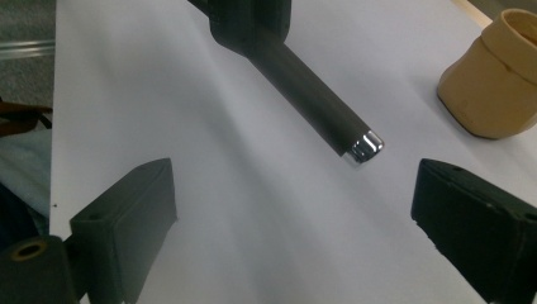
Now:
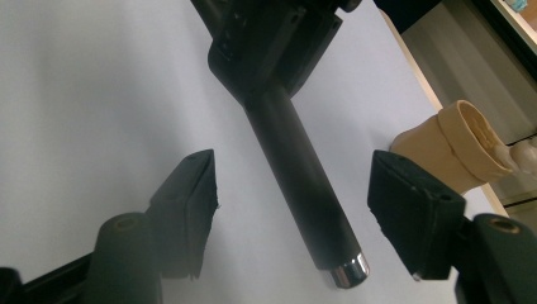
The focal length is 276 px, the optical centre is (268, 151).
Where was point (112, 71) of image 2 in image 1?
[154, 86]
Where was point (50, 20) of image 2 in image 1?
[103, 61]
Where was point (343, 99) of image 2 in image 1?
[373, 54]
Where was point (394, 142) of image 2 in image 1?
[440, 81]
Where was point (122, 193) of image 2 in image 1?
[181, 177]
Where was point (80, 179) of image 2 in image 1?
hidden
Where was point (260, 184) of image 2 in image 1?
[299, 149]
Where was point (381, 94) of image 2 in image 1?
[418, 38]
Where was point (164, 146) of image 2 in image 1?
[207, 134]
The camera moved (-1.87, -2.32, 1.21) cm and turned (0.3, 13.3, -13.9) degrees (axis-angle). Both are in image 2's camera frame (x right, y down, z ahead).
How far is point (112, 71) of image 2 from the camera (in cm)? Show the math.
Match in image 1: (154, 86)
Lens distortion: small
Without the rotation = (154, 86) rotated by (-0.3, -13.3, 13.9) degrees = (93, 42)
Shift in y = 42 - 71 = -29 px
Pixels from centre = 42 - 151 = -109 px
Depth = (focal length * move down - pixels from centre * move ahead) / shift = (276 * (-2.32) - (-109) * 1.21) / (-29) = (-640.32 - (-131.89)) / (-29) = -508.43 / (-29) = 17.5 cm
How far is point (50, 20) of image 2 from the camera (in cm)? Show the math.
Match in image 1: (103, 61)
Lens distortion: small
Without the rotation = (103, 61) rotated by (-0.3, -13.3, 13.9) degrees = (35, -6)
Shift in y = -6 - 20 = -26 px
Pixels from centre = -6 - 151 = -157 px
Depth = (focal length * move down - pixels from centre * move ahead) / shift = (276 * (-2.32) - (-157) * 1.21) / (-26) = (-640.32 - (-189.97)) / (-26) = -450.35 / (-26) = 17.3 cm
